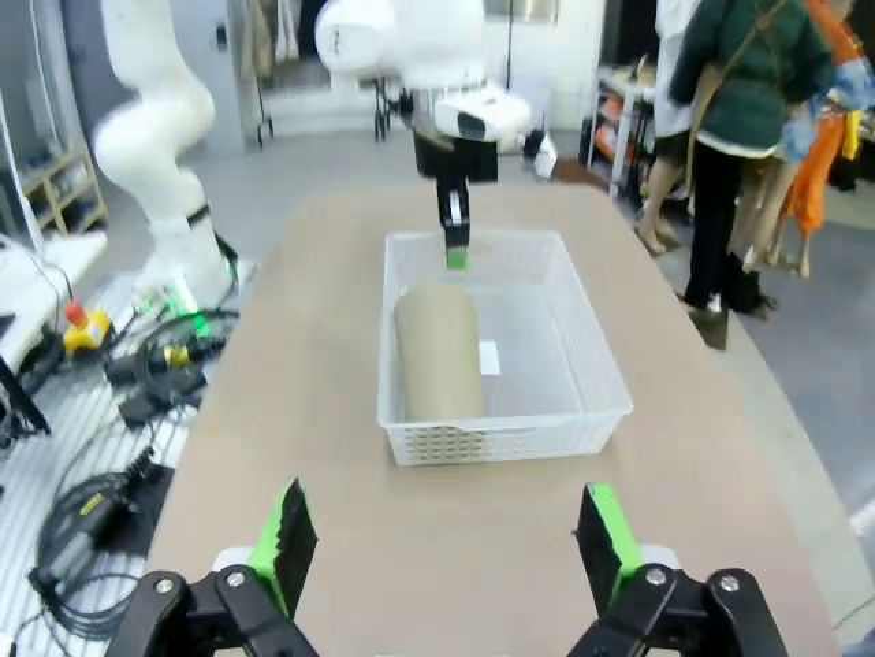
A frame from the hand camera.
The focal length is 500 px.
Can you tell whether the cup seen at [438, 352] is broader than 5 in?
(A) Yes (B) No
(B) No
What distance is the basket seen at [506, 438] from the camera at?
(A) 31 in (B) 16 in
(B) 16 in
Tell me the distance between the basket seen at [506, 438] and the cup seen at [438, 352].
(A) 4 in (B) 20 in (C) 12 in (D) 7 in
(A) 4 in
